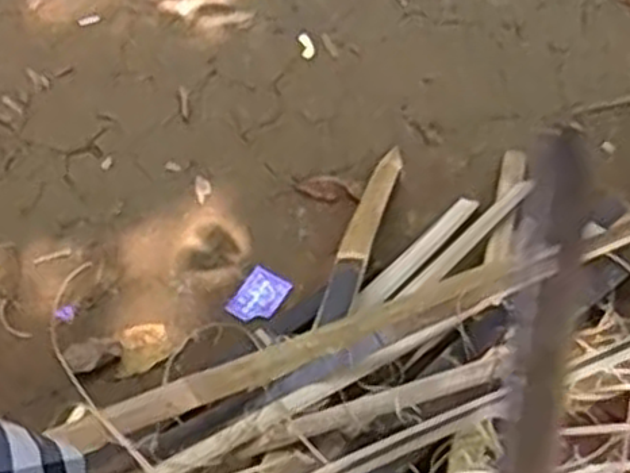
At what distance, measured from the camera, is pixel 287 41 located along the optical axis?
4.924 ft

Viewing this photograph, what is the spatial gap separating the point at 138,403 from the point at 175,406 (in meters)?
0.04

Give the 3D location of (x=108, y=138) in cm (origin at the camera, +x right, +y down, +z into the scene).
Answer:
(-30.4, -14.3, 140.1)

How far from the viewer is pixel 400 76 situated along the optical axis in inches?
57.86

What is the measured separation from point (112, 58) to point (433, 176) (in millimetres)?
530

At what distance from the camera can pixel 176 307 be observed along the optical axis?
123.7 cm

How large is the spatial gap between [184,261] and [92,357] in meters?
0.18

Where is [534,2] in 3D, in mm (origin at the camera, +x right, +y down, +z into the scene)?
(347, -371, 1573)

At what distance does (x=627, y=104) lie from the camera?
4.799 ft

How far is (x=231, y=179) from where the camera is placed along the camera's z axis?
1.36m

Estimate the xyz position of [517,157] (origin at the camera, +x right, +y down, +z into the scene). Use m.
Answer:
(0.285, -0.110, 1.385)

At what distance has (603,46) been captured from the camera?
1530 mm

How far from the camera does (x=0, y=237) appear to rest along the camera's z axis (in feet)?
4.21

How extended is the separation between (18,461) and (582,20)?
126.5cm

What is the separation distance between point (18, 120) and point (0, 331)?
0.36m

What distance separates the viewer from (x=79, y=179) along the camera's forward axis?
1.36 m

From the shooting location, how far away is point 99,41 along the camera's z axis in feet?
4.93
